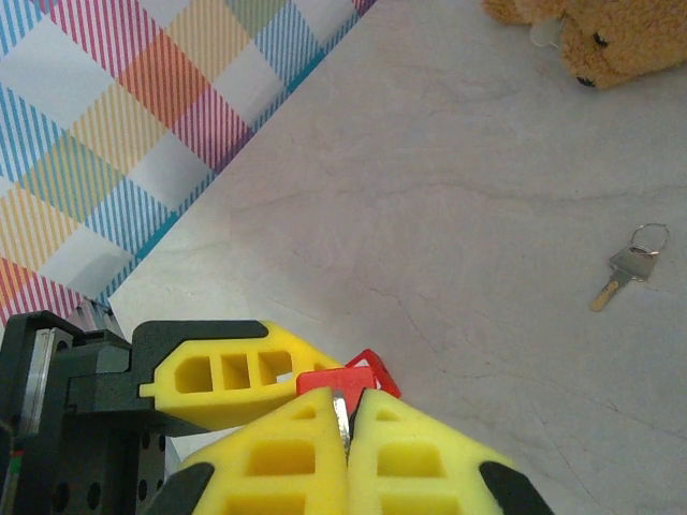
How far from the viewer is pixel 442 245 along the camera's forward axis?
1.165 ft

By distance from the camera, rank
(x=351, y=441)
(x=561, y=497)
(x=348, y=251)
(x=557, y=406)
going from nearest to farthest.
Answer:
(x=351, y=441)
(x=561, y=497)
(x=557, y=406)
(x=348, y=251)

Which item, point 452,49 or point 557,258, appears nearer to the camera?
point 557,258

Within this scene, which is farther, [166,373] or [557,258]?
[557,258]

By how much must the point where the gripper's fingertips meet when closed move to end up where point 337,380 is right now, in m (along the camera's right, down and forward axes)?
(-0.002, -0.003, 0.020)

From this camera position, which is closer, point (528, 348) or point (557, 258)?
point (528, 348)

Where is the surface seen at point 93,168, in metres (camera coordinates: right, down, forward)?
(-0.318, -0.117, 0.545)

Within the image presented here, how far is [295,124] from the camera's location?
1.855 ft

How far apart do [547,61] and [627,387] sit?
0.309 metres

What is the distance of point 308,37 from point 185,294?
436mm

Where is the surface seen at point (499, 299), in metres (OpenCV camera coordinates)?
(0.118, 0.030, 0.307)

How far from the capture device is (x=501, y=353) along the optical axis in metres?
0.287

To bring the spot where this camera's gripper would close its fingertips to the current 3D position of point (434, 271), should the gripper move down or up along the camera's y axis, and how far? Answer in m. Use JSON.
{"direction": "up", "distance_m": 0.024}

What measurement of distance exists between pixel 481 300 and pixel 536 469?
115 mm

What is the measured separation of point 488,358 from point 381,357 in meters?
0.081

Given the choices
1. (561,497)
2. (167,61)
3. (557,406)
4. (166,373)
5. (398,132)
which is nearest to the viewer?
(166,373)

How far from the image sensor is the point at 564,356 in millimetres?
267

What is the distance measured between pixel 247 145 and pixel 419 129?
268 mm

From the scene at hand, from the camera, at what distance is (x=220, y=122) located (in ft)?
2.038

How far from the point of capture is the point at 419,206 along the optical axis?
388mm

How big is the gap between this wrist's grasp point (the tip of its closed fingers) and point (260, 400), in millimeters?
39

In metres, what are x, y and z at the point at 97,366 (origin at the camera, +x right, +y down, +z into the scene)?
(-0.067, 0.030, 0.116)

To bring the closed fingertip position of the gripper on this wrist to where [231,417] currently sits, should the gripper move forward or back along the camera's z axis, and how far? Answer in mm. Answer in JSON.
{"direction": "forward", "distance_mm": 37}

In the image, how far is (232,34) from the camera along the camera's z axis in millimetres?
579

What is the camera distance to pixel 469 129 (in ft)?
1.334

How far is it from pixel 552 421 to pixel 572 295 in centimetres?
8.5

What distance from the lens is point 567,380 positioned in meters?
0.260
